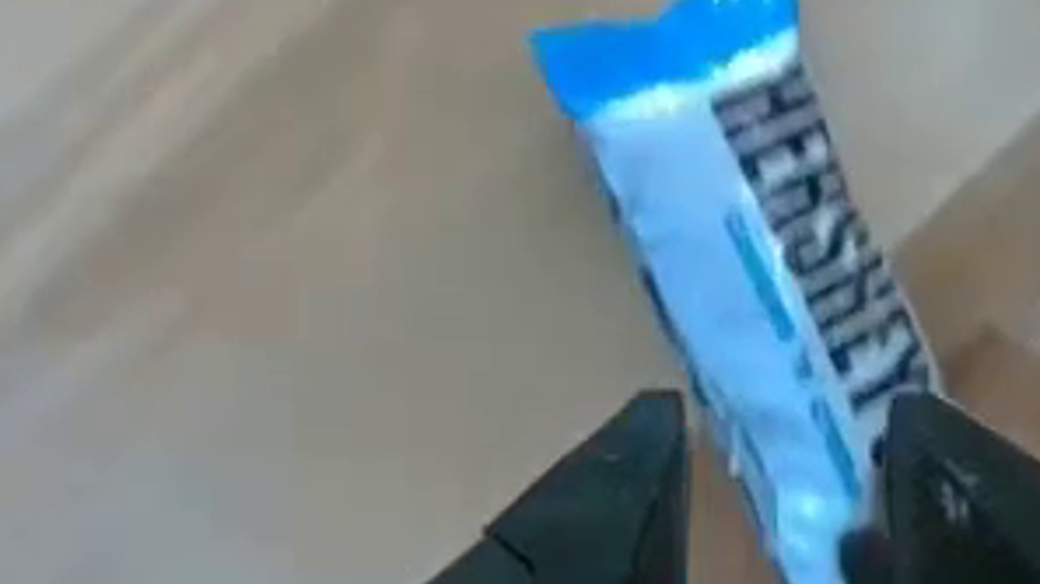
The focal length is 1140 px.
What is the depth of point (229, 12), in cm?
14.0
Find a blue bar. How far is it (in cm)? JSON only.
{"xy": [768, 264], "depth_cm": 13.5}
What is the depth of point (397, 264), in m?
0.144
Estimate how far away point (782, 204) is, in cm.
13.5
